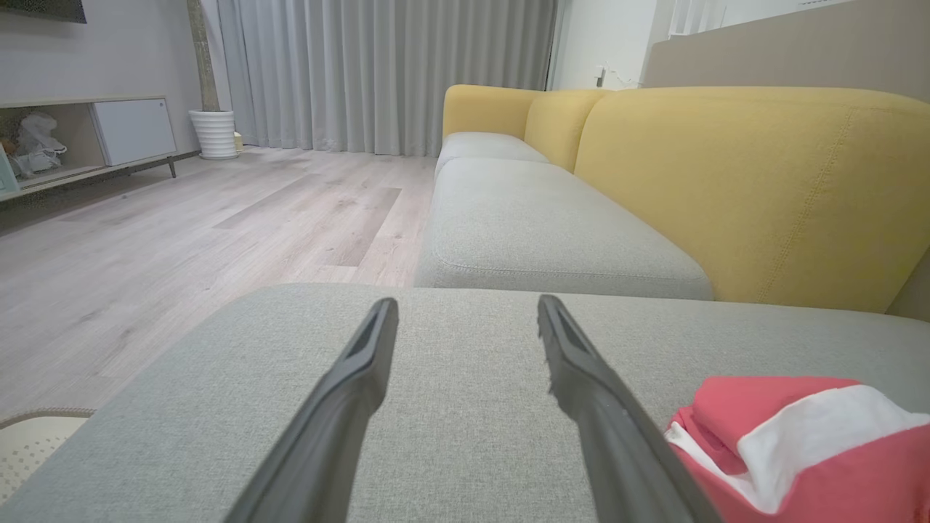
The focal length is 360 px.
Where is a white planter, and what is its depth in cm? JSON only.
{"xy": [214, 126], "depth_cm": 278.1}
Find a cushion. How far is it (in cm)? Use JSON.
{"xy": [527, 233], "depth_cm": 70.8}
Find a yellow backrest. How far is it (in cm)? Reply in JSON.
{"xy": [773, 175], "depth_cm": 59.6}
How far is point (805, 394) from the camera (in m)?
0.215
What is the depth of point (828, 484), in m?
0.187
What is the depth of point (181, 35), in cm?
260.7
